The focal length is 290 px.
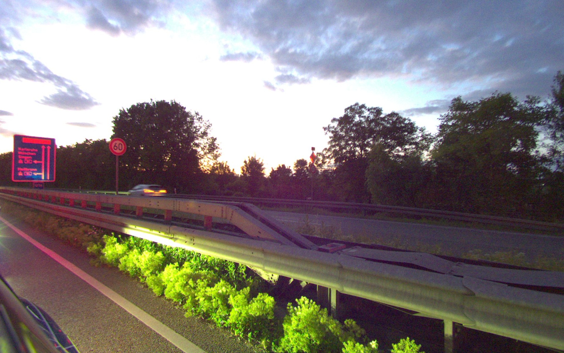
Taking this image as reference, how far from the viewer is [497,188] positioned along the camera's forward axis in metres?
14.7

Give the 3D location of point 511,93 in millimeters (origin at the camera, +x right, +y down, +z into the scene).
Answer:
(10067, -3406, 12628)

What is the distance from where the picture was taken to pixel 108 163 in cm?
4273

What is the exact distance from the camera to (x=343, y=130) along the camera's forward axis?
35979 millimetres

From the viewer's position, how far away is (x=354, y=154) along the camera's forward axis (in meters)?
31.5

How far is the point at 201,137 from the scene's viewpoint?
34.0 meters

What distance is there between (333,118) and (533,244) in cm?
2849

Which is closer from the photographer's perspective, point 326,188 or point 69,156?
point 326,188

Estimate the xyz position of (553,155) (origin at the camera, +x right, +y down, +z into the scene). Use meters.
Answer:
(12.92, -0.92, 13.73)

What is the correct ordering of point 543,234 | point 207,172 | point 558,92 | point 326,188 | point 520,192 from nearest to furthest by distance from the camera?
point 543,234 < point 558,92 < point 520,192 < point 326,188 < point 207,172

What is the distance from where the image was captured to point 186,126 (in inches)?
1379

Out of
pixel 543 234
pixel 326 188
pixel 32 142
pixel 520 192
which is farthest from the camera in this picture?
pixel 326 188

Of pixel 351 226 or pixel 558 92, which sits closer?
pixel 351 226

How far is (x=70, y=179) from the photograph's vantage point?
208ft

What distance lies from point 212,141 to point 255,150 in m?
8.97

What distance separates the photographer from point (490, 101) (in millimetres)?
14451

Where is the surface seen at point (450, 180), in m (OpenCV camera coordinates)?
(9.57, 0.24, 16.25)

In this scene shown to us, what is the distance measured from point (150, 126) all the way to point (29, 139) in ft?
46.5

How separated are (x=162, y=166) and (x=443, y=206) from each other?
2864 cm

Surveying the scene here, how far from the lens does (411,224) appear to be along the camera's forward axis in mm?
12929

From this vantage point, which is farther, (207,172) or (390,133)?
(207,172)

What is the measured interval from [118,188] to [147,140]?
14.5m

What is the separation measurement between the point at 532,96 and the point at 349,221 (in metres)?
10.1
